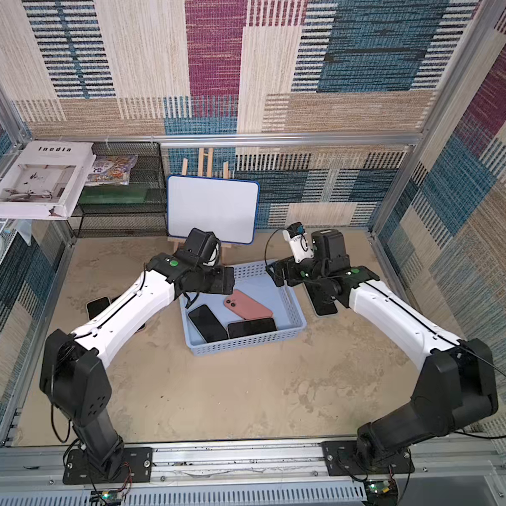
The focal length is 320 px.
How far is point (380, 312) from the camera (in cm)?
54.6
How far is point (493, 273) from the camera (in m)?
0.751
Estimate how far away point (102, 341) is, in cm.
46.3
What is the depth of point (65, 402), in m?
0.466
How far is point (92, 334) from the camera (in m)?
0.470
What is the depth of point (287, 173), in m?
1.083
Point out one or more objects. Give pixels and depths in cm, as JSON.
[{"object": "colourful snack packet", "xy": [110, 169], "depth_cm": 86.5}, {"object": "black wire rack", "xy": [136, 208], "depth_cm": 117.1}, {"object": "white book box", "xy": [47, 178], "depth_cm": 76.7}, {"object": "aluminium front rail", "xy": [442, 472], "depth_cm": 73.6}]
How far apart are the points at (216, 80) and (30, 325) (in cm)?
90.6
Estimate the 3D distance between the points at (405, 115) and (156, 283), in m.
0.888
